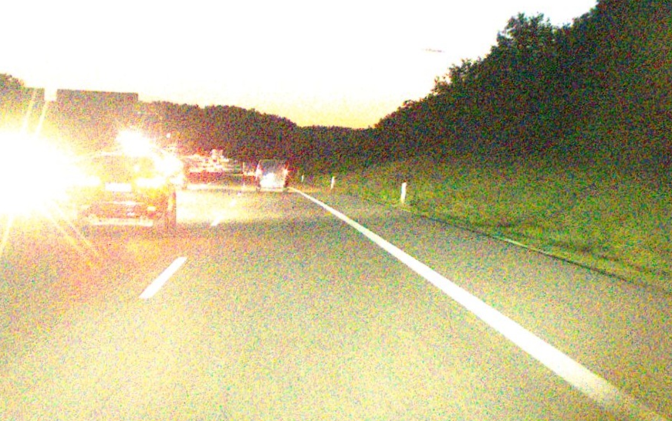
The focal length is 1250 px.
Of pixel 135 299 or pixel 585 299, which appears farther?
pixel 585 299

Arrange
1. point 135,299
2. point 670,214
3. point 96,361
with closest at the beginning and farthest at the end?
point 96,361 → point 135,299 → point 670,214

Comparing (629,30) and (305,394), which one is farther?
(629,30)

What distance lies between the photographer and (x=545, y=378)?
9378 millimetres

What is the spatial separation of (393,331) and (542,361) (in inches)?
79.6

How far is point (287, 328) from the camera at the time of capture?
39.6 ft

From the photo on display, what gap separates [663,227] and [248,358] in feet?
68.4

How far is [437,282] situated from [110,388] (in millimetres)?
9062

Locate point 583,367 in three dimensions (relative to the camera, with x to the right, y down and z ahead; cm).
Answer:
(196, 118, 999)

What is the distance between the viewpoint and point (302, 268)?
62.4ft

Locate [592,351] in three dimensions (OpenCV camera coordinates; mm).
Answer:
(2226, 1157, 10931)

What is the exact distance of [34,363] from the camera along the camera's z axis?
9.61 m

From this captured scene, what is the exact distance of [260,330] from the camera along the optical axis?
11.8 metres

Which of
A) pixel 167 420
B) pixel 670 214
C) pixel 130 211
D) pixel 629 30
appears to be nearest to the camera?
pixel 167 420

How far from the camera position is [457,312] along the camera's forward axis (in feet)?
45.0

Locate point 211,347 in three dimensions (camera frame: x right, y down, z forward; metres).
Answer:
(-1.06, 1.11, 10.69)

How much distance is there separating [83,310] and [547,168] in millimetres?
36487

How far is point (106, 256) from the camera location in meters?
20.7

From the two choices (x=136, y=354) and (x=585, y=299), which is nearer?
(x=136, y=354)

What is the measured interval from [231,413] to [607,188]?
32035 mm

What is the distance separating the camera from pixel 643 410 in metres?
8.21

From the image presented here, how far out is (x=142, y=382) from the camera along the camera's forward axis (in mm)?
8908

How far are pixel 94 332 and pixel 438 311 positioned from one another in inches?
159
